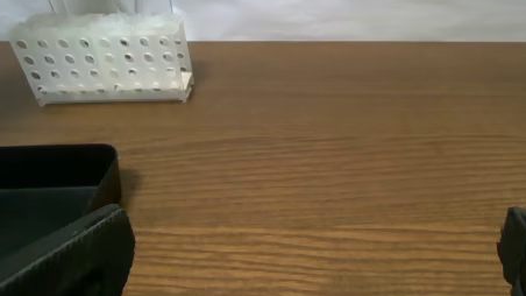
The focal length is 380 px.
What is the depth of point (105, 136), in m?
0.412
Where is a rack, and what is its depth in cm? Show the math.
Location: (107, 57)
Edges: (17, 60), (189, 54)
Span in the image = sqrt((189 - 17)^2 + (60 - 54)^2) = 172 px
Physical span: about 18.8 cm
Distance from the camera = focal length * physical span / span in the image = 380 * 18.8 / 172 = 41.5 cm
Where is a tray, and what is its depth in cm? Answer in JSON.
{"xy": [30, 185], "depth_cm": 33.6}
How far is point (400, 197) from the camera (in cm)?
34.0
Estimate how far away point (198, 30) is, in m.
0.618
